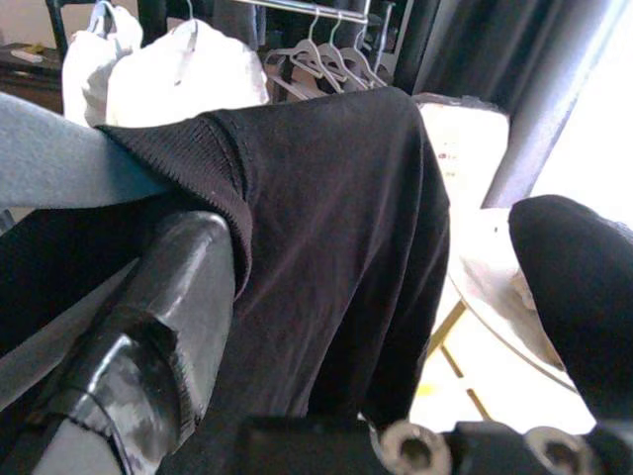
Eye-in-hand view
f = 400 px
how far away is the spot at (196, 166) from the spot at (252, 264)
[inches]

1.3 inches.

depth of the spot at (196, 166)
[inches]

2.9 inches.

What depth does the camera see the spot at (289, 127) at? [inches]

4.1 inches.

Along the viewing direction, how far away is the spot at (252, 264)? [inches]

3.9 inches.

Is the spot at (541, 292) nearer to the point the photo was taken from than the spot at (57, 172)?

No.

